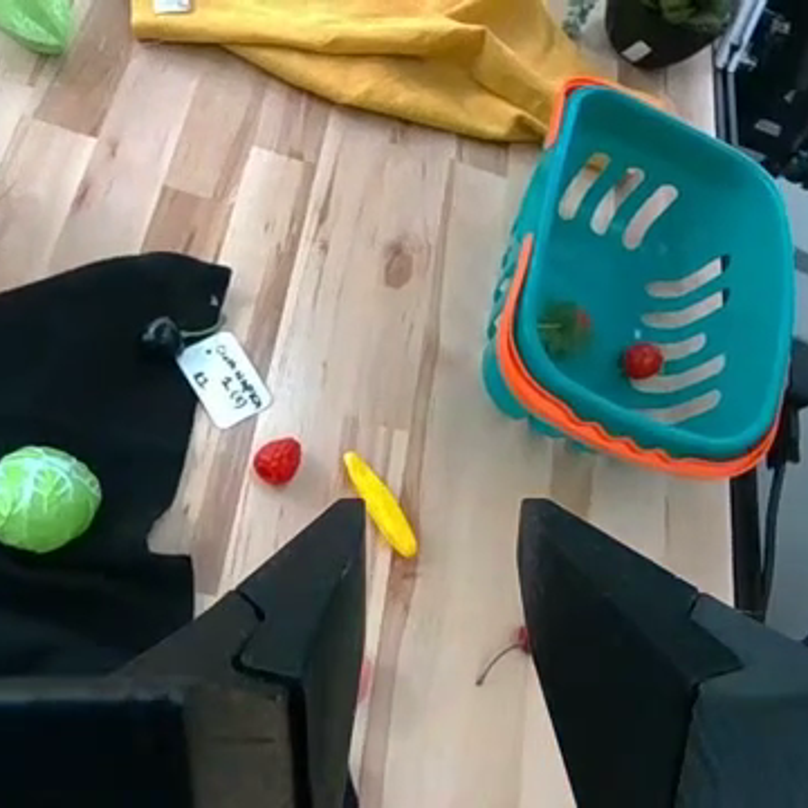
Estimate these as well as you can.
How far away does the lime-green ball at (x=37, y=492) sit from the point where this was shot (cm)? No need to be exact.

about 32cm

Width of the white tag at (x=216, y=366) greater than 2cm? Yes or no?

yes

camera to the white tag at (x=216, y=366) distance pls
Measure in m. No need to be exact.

about 0.41m

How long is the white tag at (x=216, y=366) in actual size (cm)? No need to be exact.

about 5cm

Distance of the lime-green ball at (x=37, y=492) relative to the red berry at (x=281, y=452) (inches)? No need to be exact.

about 5in

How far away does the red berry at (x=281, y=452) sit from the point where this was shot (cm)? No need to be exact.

about 39cm

